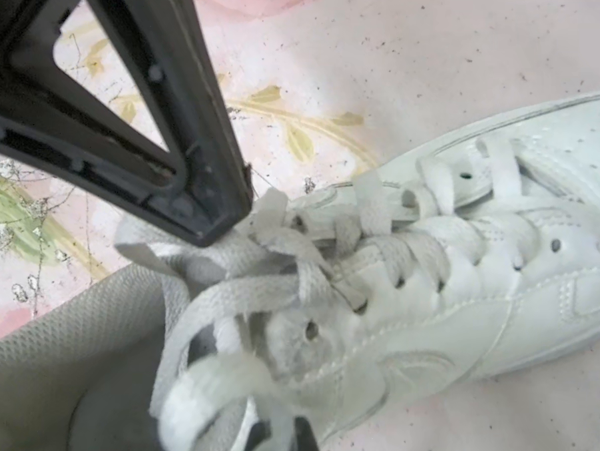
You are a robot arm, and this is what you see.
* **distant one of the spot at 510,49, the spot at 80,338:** spot at 510,49
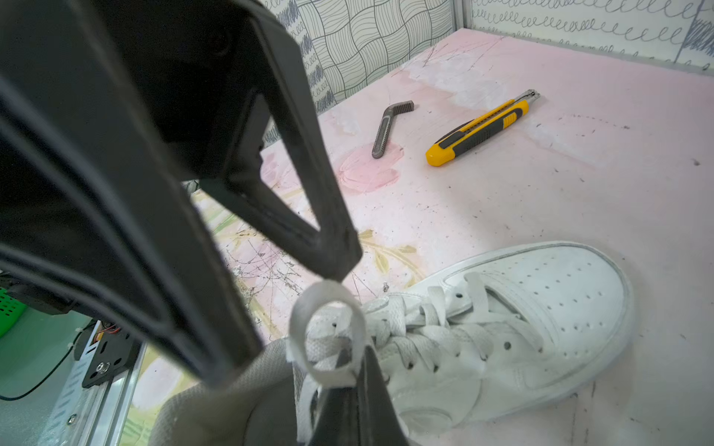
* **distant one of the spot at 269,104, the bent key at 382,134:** bent key at 382,134
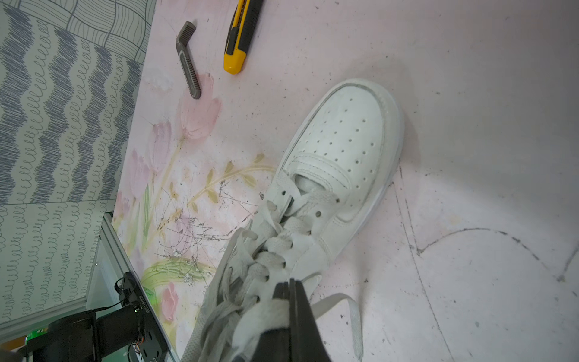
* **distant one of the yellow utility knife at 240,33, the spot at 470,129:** yellow utility knife at 240,33
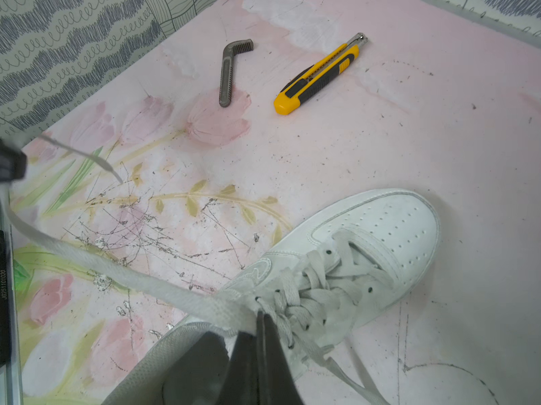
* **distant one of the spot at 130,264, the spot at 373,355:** spot at 130,264
